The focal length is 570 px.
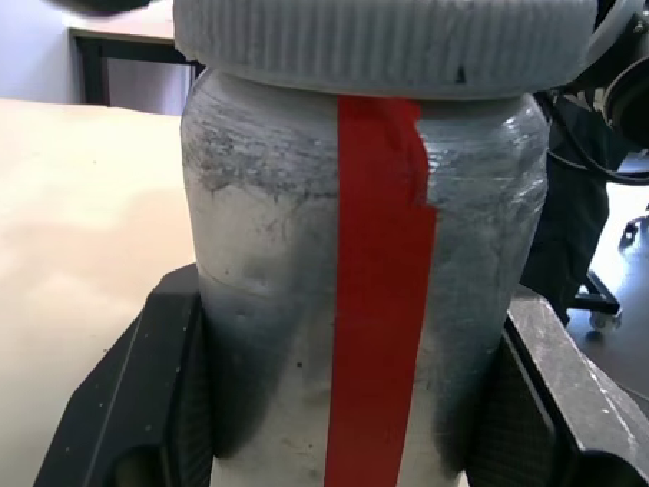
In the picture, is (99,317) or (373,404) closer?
(373,404)

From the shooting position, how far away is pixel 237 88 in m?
0.062

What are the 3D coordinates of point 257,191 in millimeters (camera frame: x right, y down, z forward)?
(-7, -6, 61)

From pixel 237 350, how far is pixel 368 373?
0.017m

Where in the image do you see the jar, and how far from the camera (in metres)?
(356, 371), 0.065 metres

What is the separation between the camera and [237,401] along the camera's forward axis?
0.073 m

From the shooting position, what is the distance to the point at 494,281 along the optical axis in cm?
6.5

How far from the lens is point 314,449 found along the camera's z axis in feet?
0.233

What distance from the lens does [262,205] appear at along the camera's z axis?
0.061 meters

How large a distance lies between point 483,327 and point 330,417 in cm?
2.1

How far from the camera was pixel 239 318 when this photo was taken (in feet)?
0.222

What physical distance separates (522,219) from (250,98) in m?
0.033

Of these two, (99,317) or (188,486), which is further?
(99,317)

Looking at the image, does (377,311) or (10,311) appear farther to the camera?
(10,311)

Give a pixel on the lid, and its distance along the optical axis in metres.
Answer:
(384, 26), 0.054 metres

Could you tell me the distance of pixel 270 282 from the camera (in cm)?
6.3

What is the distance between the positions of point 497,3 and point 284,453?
5.8 cm

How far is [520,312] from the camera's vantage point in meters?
0.075

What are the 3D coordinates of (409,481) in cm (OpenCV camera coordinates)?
(1.1, 3.2, 7.5)
